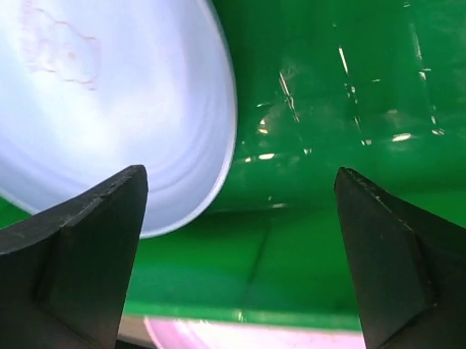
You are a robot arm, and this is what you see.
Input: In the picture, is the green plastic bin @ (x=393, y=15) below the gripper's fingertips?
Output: No.
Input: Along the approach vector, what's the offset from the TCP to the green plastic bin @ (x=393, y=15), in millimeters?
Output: 37 mm more.
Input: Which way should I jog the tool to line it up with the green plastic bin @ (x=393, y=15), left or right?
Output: Should be right.
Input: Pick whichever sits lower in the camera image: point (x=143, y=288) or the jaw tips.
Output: Point (x=143, y=288) is lower in the camera image.
